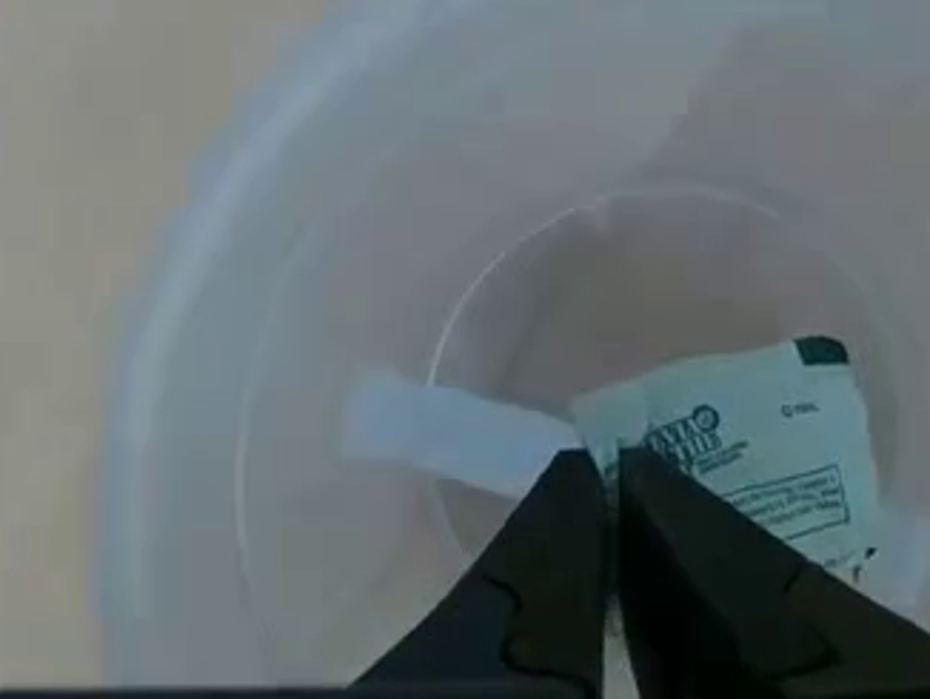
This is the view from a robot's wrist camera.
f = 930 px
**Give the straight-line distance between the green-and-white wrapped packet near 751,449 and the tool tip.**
about 20 millimeters

